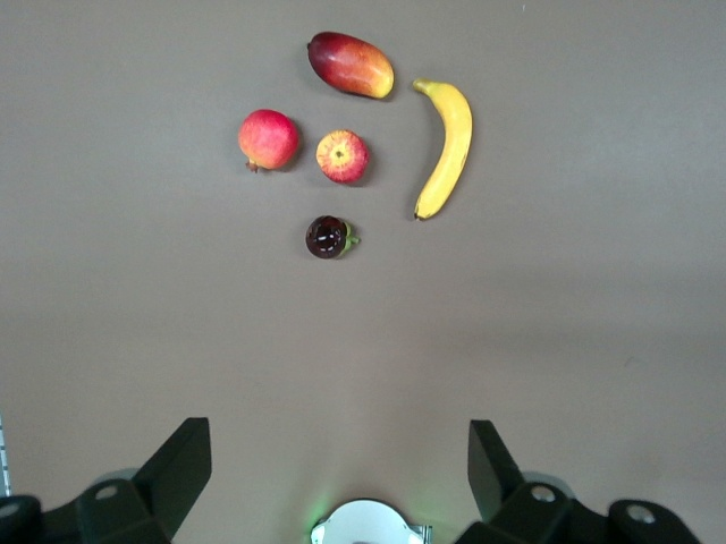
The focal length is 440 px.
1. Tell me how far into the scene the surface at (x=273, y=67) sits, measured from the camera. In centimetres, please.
Relative to the camera, the surface at (x=273, y=67) sits at a depth of 62.6 cm.
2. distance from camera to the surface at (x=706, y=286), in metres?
The camera is separated from the surface at (x=706, y=286) by 0.626 m.
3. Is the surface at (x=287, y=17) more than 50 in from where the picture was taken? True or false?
false
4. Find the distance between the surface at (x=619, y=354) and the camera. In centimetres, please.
Measured from the camera, the surface at (x=619, y=354) is 65.5 cm away.
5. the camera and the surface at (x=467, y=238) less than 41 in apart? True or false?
true
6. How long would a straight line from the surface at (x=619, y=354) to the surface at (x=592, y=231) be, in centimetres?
A string stretched from the surface at (x=619, y=354) to the surface at (x=592, y=231) would measure 19.2 cm.
